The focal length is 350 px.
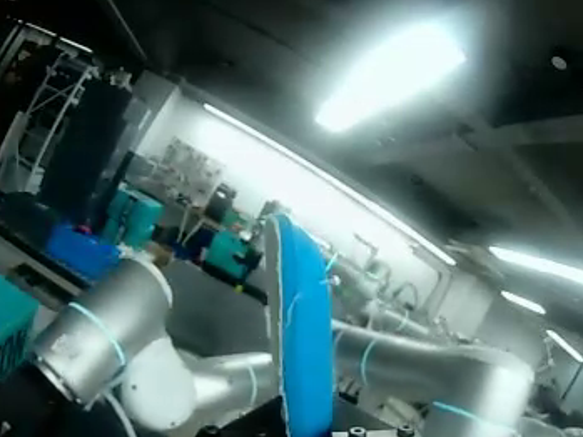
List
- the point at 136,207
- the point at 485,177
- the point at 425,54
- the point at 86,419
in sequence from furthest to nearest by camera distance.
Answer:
the point at 485,177, the point at 425,54, the point at 136,207, the point at 86,419

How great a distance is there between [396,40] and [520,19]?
0.897 metres

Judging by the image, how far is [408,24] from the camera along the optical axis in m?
2.330

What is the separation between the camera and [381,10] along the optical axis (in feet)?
7.717

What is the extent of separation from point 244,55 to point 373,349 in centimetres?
509.7

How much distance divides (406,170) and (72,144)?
483.8 centimetres

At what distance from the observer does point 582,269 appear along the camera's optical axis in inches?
101.87

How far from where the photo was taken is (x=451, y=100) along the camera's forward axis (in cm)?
270.5

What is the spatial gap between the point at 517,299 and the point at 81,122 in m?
6.535

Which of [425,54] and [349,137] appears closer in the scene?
[425,54]

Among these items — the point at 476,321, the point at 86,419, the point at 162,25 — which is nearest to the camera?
the point at 86,419

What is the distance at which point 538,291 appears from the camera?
4.991 metres

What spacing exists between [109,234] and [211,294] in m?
0.690

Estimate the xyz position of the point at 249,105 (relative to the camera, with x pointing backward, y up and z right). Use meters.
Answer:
(-5.786, 1.931, -0.714)

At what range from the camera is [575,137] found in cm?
185.5

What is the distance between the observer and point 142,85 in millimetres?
5879

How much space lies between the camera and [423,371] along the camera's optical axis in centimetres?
39.5

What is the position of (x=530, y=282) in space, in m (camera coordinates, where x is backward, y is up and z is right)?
(-4.989, -0.970, 4.092)

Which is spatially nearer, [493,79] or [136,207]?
[136,207]

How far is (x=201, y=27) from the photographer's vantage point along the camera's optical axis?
450.3cm

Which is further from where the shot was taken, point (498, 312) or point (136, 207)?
point (498, 312)

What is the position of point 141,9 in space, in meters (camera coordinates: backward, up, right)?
(-3.924, 2.953, -2.061)

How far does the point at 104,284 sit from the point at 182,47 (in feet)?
19.791
